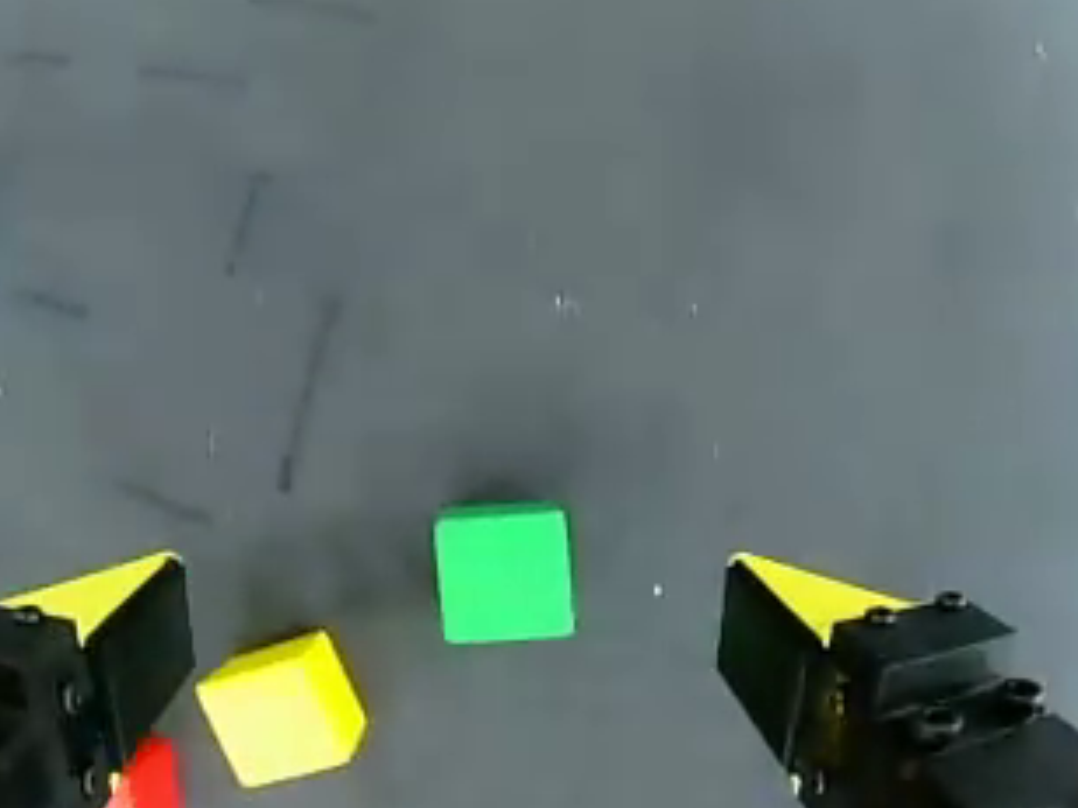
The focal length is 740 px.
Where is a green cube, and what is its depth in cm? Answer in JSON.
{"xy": [502, 557], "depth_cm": 16.0}
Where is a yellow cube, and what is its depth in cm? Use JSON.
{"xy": [285, 708], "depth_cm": 15.5}
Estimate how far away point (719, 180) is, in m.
0.21
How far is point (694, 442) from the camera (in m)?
0.20
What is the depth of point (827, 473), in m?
0.19
